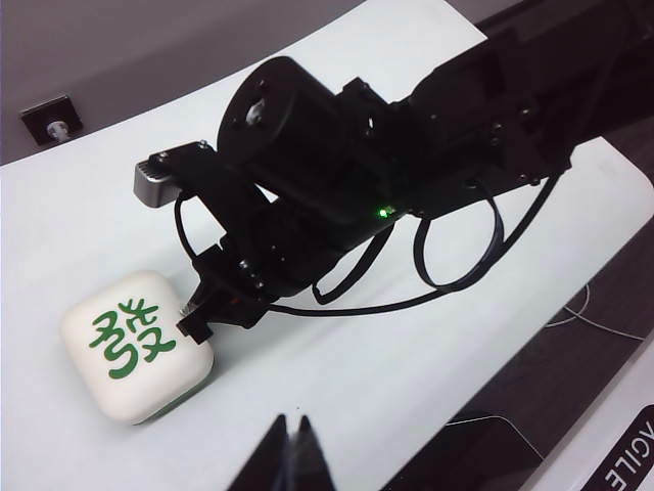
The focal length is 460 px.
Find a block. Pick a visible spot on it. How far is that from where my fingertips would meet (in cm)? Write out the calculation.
Where the fingertips would meet: at (290, 432), depth: about 9.5 cm
Block: at (139, 344), depth: about 34.3 cm
Forward = object depth - fingertip depth = 34.3 - 9.5 = 24.8 cm
Right of the fingertips: about -13.5 cm
Down from the fingertips: about 3.4 cm
Distance = sqrt(forward^2 + right^2 + down^2) = sqrt(24.8^2 + (-13.5)^2 + 3.4^2) = 28.4 cm
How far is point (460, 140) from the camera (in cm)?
22.0
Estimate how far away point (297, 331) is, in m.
0.426
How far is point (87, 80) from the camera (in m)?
0.826
